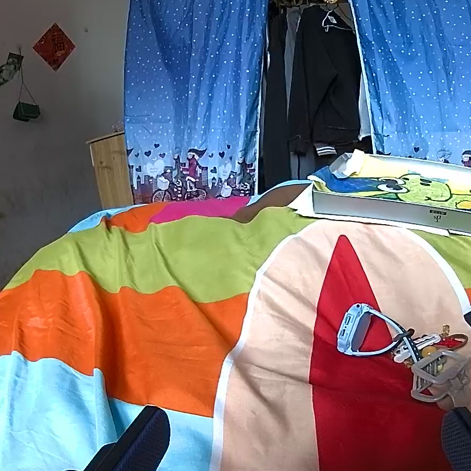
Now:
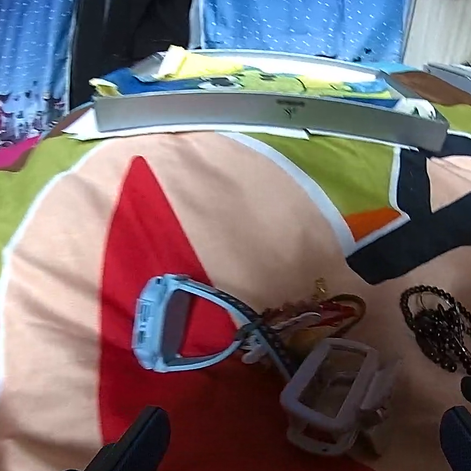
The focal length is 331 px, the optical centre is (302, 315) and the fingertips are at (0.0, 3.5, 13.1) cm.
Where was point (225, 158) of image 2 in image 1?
[396, 246]
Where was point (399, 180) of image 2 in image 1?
out of view
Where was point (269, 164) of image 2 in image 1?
[423, 252]
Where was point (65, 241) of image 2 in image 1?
[299, 277]
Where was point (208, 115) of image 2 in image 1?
[386, 214]
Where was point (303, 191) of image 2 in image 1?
[442, 271]
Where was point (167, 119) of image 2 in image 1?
[359, 213]
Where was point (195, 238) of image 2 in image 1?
[376, 291]
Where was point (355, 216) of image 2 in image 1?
out of view
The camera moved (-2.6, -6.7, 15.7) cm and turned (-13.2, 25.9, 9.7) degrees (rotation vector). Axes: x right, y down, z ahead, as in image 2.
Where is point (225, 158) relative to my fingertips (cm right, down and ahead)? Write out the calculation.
In image 1: (396, 246)
Lens distortion: too large to triangulate
Depth ≈ 24.7 cm
Right of the camera ≈ -6.4 cm
Down from the camera ≈ -13.0 cm
From the fingertips = (right, down, depth) − fingertips = (-6.4, -13.0, 24.7) − (0.0, 3.5, 13.1) = (-6.4, -16.5, 11.6) cm
Would the fingertips close on that exact spot? no
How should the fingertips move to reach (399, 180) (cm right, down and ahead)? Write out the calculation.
In image 1: out of view, so can't triangulate
Depth ≈ 27.5 cm
Right of the camera ≈ 8.9 cm
Down from the camera ≈ -12.3 cm
From the fingertips = (right, down, depth) − fingertips = (8.9, -12.3, 27.5) − (0.0, 3.5, 13.1) = (8.9, -15.8, 14.4) cm
Would the fingertips close on that exact spot? no
